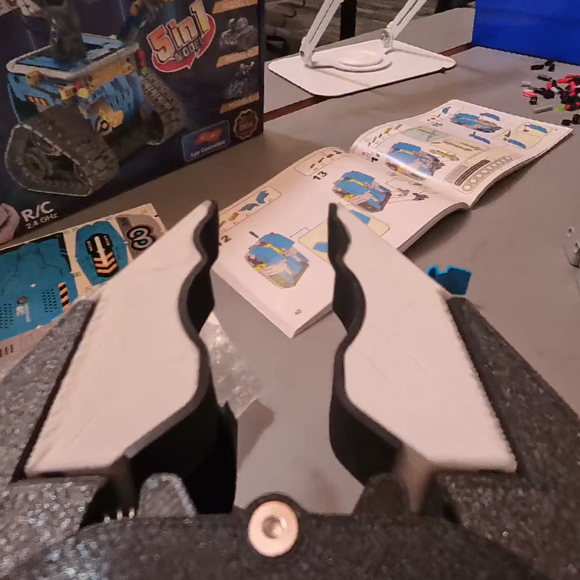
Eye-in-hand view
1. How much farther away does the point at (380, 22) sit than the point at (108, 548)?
296.3 cm
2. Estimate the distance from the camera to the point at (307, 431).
21.2 cm
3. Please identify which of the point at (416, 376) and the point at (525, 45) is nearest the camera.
the point at (416, 376)
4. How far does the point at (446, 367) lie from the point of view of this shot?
8.0 cm
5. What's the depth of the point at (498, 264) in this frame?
28.8 cm
